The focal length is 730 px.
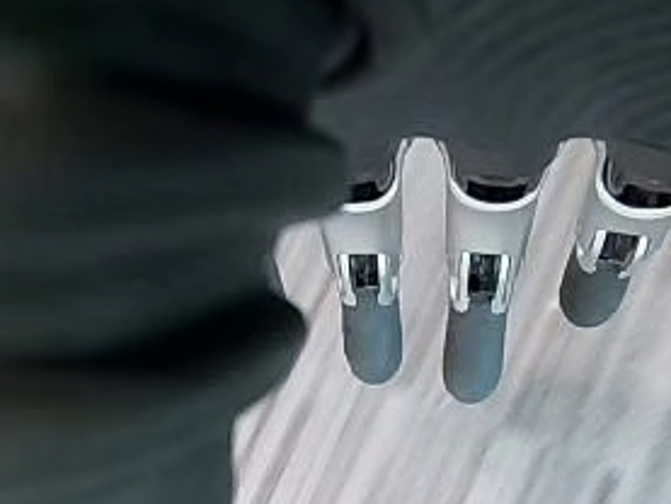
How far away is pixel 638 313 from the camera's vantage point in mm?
555

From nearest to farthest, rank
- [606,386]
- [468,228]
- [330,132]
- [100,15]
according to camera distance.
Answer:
[100,15], [330,132], [468,228], [606,386]

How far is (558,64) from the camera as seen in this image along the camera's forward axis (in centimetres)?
7.4

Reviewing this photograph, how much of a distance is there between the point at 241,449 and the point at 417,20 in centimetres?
61.8

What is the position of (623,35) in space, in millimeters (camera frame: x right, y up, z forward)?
(27, 20, 70)

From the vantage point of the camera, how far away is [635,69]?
0.244ft

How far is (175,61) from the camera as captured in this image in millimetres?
46

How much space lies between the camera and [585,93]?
0.259 feet

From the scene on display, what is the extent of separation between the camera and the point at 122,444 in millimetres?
52

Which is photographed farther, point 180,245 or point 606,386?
point 606,386

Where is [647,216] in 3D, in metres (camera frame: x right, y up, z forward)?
(0.059, 0.007, 0.137)

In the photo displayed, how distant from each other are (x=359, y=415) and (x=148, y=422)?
1.888ft

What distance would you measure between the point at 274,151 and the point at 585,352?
54.9cm

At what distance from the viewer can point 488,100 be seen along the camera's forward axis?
8.2 centimetres

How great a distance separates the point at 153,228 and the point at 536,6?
3.8 cm

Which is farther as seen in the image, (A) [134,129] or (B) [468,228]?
(B) [468,228]

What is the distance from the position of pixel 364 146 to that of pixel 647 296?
536 millimetres

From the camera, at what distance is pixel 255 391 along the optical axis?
63mm

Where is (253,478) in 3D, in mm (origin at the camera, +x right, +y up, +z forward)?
(-73, -197, 629)

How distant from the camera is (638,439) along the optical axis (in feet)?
1.70

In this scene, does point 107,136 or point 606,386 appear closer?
point 107,136

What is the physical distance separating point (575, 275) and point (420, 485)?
0.43 metres

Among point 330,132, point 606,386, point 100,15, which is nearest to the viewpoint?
point 100,15
